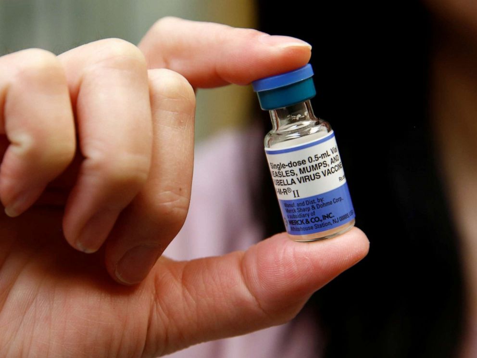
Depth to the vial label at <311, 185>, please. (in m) Around 0.155 m.
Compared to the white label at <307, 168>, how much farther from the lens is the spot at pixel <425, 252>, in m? Estimated 0.061 m.
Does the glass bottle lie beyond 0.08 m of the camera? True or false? true
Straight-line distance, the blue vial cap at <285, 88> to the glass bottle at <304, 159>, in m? Estimated: 0.017 m.
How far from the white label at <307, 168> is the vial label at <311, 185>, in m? That's roughly 0.005 m.
